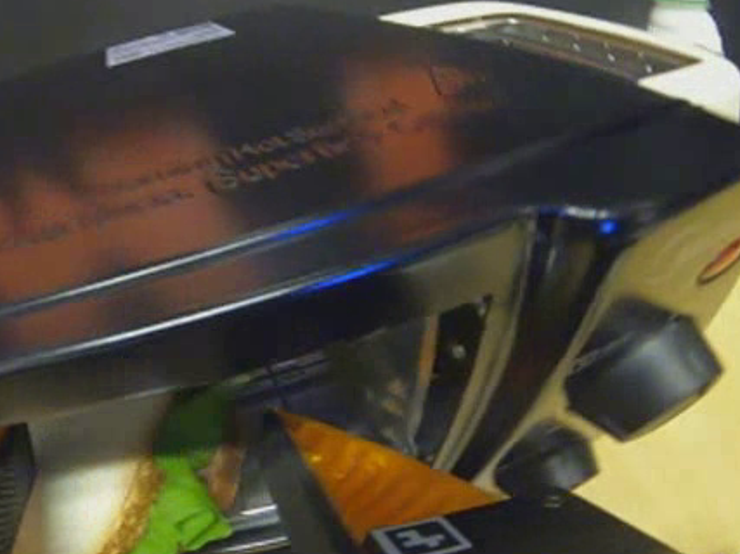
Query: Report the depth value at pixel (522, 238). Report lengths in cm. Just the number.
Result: 8.9
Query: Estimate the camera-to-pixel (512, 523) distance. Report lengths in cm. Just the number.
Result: 8.9
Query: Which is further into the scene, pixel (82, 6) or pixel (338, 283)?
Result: pixel (82, 6)
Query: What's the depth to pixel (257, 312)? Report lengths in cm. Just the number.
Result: 7.7
